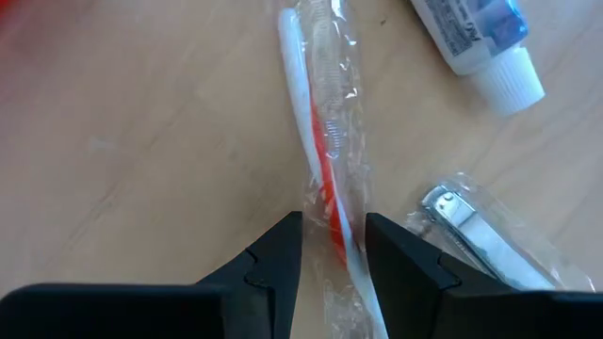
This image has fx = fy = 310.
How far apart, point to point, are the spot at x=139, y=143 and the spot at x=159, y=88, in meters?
A straight line from the spot at x=139, y=143 to the spot at x=159, y=88 would be 0.02 m long.
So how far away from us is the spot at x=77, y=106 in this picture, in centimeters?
From the viewpoint of this photo, the spot at x=77, y=106 is 10 cm away.
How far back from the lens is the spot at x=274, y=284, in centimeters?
The distance between the lens and the spot at x=274, y=284 is 6 cm.
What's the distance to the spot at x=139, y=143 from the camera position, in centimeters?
The depth of the spot at x=139, y=143 is 11 cm.
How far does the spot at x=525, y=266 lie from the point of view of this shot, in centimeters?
Looking through the camera, the spot at x=525, y=266 is about 11 cm away.
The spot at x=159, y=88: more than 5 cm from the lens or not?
Yes
